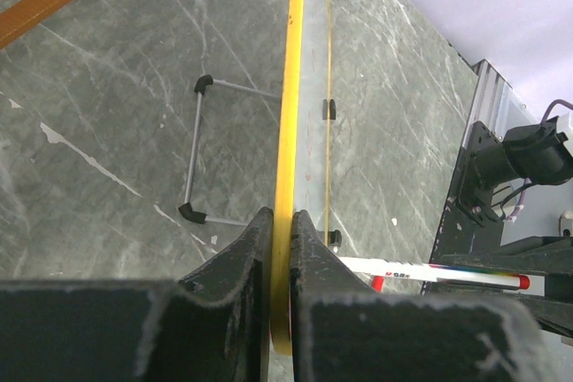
### Figure out whether the shiny plastic marker lies left or right of the hand.
A) right
B) left
A)

